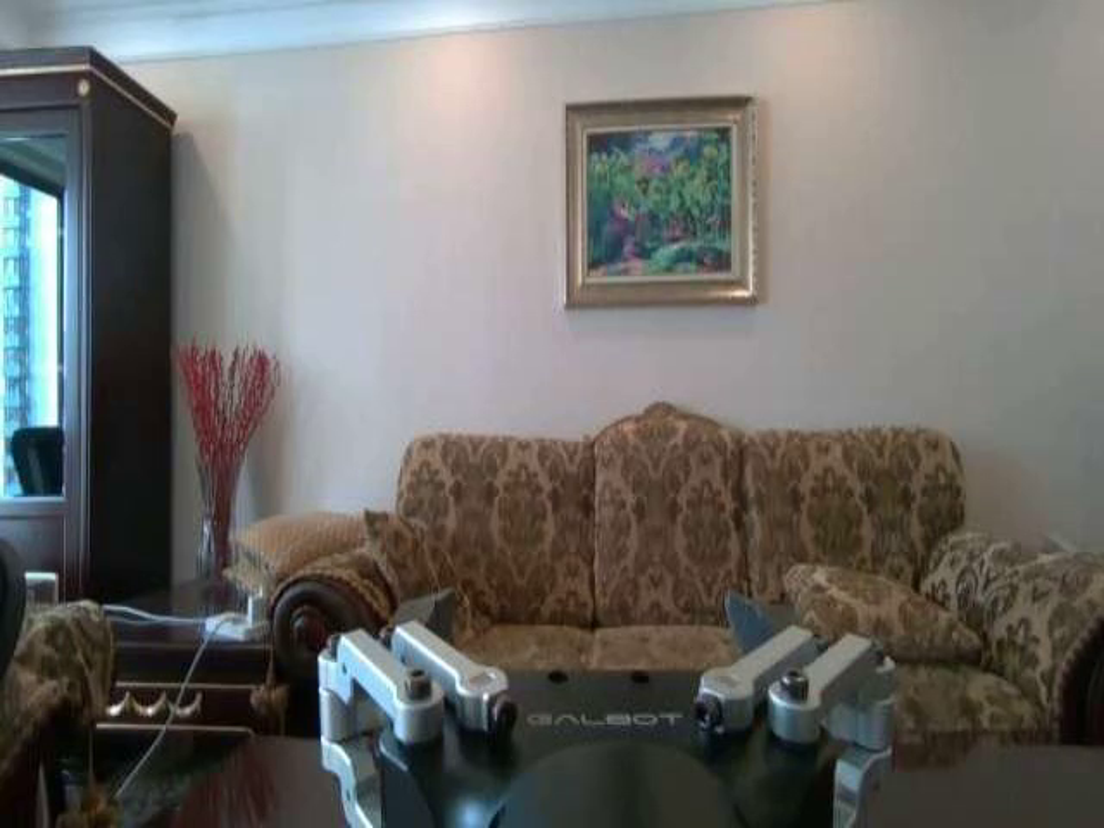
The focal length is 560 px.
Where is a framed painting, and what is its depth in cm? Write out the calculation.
Position in the image: (661, 171)
Edge pixels: (568, 202), (756, 200)
Size in the image = sqrt((756 - 568)**2 + (202 - 200)**2) = 188 px
Actual size ~ 76.5 cm
Distance from the camera = focal length * actual size / size in the image = 560 * 76.5 / 188 = 227.9 cm
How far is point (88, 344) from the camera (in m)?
2.056
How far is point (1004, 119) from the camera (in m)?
2.198
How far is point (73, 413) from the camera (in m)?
2.048
